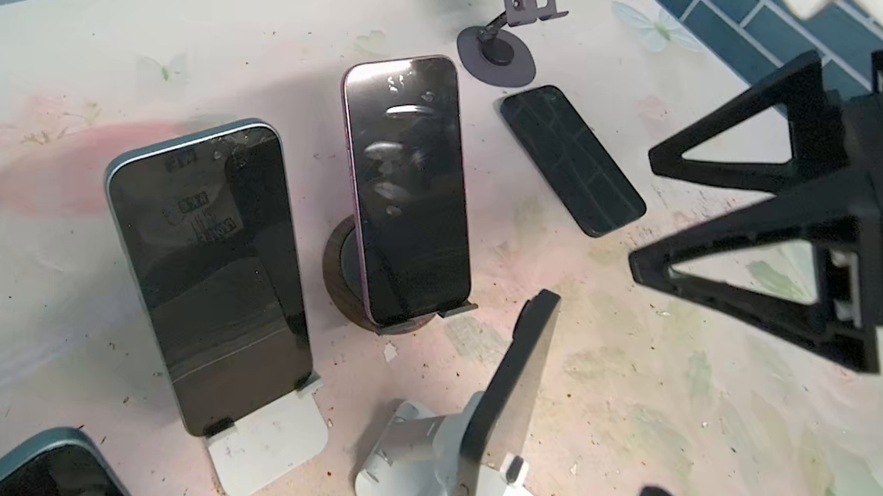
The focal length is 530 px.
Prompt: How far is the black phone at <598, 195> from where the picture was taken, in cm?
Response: 45.8 cm

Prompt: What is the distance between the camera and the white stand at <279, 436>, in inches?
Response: 12.1 in

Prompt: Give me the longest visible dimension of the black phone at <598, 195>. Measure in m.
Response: 0.144 m

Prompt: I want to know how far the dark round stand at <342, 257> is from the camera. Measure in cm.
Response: 37.3 cm

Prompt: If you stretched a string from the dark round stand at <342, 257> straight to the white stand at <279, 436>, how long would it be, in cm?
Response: 11.6 cm

